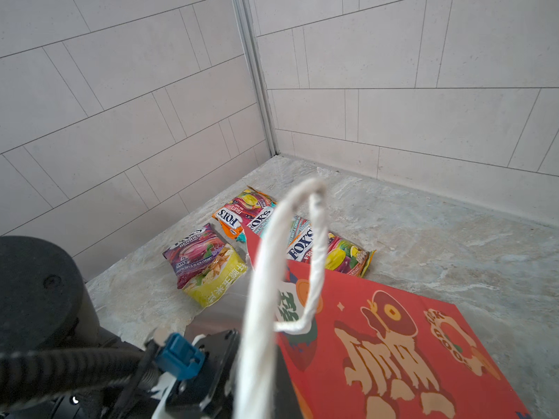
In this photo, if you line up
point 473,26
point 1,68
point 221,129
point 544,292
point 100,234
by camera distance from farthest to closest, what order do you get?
point 221,129
point 100,234
point 1,68
point 473,26
point 544,292

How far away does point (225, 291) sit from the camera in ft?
1.313

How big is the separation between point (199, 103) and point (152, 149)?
0.602 feet

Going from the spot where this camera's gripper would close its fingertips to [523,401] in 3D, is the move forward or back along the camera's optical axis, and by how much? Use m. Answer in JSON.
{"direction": "forward", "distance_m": 0.171}

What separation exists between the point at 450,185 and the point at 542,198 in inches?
5.22

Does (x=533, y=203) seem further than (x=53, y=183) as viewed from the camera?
No

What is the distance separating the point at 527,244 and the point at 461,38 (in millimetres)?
329

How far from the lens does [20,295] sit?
0.266ft

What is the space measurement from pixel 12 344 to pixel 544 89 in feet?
1.970

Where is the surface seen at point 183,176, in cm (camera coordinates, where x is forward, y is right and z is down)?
(72.0, -30.1, -9.2)

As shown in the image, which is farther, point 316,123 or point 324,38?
point 316,123

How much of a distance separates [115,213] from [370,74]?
0.714 meters

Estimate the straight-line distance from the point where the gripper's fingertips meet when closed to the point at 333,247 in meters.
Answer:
0.357

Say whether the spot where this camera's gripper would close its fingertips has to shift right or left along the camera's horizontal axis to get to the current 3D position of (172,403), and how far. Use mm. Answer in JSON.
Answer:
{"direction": "left", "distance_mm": 34}

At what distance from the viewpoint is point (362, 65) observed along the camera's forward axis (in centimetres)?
54.4

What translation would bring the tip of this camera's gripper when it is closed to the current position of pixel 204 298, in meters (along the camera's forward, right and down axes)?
(0.315, -0.128, 0.093)

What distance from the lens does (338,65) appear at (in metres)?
0.581

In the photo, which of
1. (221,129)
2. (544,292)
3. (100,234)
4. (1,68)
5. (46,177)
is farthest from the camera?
(221,129)

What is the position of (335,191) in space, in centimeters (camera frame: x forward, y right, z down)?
(62.3, 14.3, -3.9)

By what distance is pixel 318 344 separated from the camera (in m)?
0.130

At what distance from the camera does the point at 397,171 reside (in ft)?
1.984

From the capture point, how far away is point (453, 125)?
478 mm

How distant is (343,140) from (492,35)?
326 millimetres

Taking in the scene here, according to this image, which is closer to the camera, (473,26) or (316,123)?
(473,26)

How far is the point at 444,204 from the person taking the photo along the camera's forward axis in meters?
0.511

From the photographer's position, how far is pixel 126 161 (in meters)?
0.609

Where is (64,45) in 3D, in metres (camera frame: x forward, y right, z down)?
(0.484, -0.447, -0.319)
